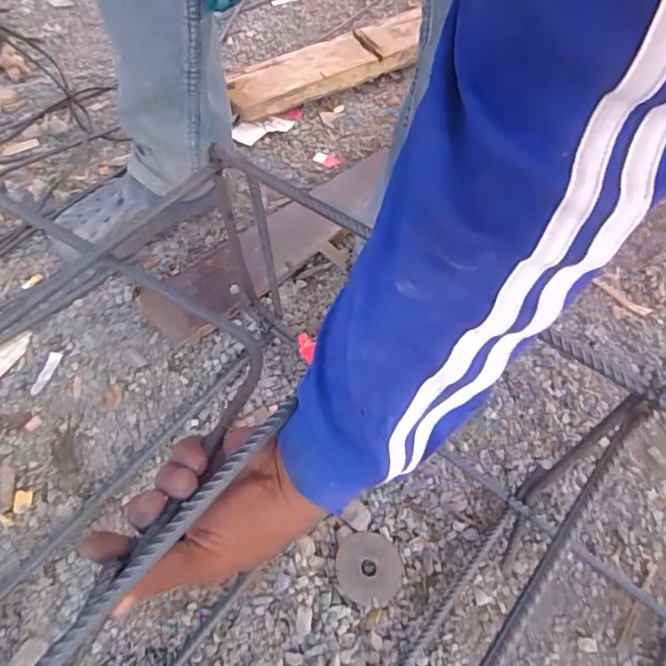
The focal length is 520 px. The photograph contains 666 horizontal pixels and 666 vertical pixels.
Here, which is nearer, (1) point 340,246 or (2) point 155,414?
(2) point 155,414

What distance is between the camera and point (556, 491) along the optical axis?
565 millimetres

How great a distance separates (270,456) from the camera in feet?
1.006

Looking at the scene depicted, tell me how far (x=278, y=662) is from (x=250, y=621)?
0.043 metres

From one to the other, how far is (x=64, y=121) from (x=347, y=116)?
48.1 centimetres

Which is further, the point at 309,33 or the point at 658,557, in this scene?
the point at 309,33

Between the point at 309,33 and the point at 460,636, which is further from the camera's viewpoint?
the point at 309,33

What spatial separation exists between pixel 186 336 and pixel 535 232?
20.01 inches

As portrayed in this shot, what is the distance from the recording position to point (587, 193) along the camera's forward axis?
0.582ft

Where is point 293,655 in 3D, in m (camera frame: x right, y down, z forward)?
(-0.036, 0.292, 0.473)

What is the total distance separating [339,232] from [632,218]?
23.04 inches

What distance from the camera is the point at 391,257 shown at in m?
0.233

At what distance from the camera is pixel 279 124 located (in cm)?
89.0

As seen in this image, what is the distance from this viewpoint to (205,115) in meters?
0.634

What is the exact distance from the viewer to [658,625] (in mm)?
494

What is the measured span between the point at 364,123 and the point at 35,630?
33.02 inches

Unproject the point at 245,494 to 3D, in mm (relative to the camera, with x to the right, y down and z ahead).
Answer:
(-48, 89, 289)

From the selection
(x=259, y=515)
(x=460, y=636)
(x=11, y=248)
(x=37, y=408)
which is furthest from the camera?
(x=11, y=248)

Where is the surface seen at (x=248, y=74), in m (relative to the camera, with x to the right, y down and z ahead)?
(-0.145, -0.443, 0.898)

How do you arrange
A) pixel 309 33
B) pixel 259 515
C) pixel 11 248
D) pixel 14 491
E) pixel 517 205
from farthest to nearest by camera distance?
pixel 309 33 → pixel 11 248 → pixel 14 491 → pixel 259 515 → pixel 517 205

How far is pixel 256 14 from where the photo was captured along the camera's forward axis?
1.098 m

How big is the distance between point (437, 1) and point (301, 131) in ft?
1.547

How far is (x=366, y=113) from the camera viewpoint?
3.055 feet
